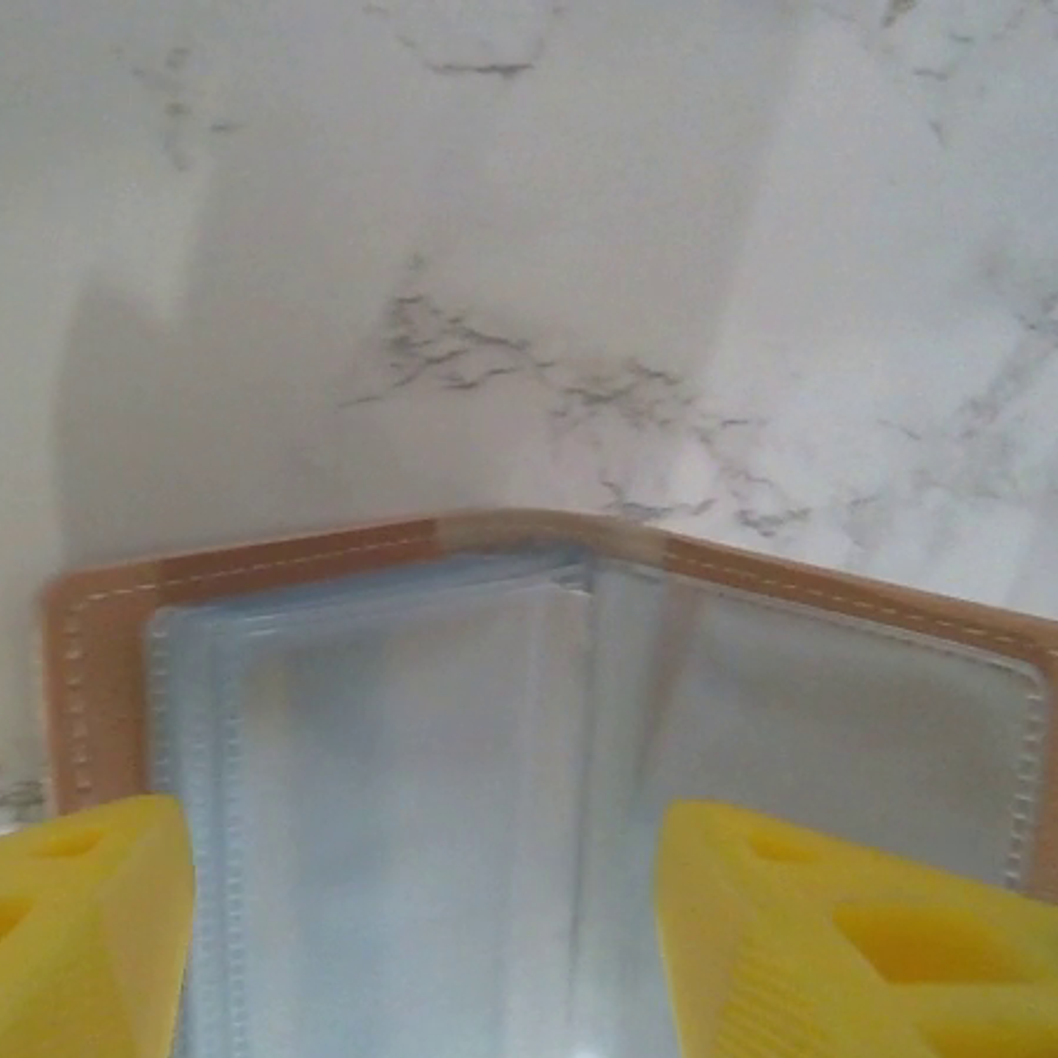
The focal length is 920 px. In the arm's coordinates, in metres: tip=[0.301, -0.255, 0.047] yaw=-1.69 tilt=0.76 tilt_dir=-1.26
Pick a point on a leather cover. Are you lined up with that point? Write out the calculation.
Leather cover: pixel (102, 741)
Spot straight below the gripper: (247, 737)
Offset right in the picture ≈ -0.021 m
Offset up in the picture ≈ 0.006 m
Picture right, in the arm's axes = (cos(yaw), sin(yaw)) = (cos(-1.69), sin(-1.69)) = (-0.119, -0.993)
Picture up, in the arm's axes = (-sin(yaw), cos(yaw)) = (0.993, -0.119)
Move = offset right × picture right + offset up × picture up = -0.021 × (-0.119, -0.993) + 0.006 × (0.993, -0.119) = (0.008, 0.020) m
Goal = tip + move = (0.301, -0.255) + (0.008, 0.020) = (0.309, -0.235) m
Length of the move = √(0.008² + 0.020²) = 0.022 m
Lined up (within 0.02 m)? 0.022 ≥ 0.02, so no
